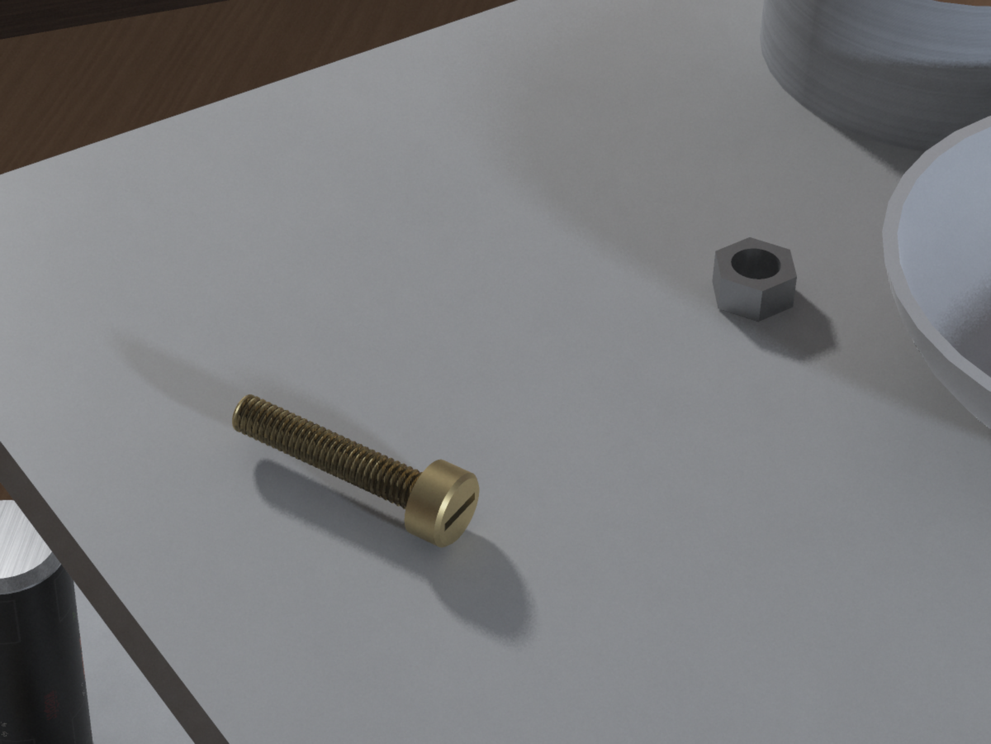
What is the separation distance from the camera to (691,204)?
55.2 centimetres

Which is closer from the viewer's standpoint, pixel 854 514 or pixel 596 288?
pixel 854 514

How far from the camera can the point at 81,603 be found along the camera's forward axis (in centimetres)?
115.3

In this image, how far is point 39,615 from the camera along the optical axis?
993mm

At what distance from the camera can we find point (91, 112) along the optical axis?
299.1 cm

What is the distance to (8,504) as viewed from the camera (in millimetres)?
1009

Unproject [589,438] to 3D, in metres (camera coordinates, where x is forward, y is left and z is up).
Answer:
(0.492, -0.019, -0.013)

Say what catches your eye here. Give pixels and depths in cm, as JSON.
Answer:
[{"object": "bolt", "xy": [421, 494], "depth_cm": 45.9}]

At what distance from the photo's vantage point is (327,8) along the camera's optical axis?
3.182 meters

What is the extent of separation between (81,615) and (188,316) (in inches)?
25.75

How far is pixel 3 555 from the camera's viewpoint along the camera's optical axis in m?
0.987

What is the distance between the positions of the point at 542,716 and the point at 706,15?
0.234 metres

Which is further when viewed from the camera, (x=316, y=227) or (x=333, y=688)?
(x=316, y=227)

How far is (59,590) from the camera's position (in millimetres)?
996

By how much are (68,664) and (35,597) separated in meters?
0.050

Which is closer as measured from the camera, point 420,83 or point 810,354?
point 810,354

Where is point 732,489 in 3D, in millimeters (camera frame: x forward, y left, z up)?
(482, -46, -23)

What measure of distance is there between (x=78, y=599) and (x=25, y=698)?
5.50 inches
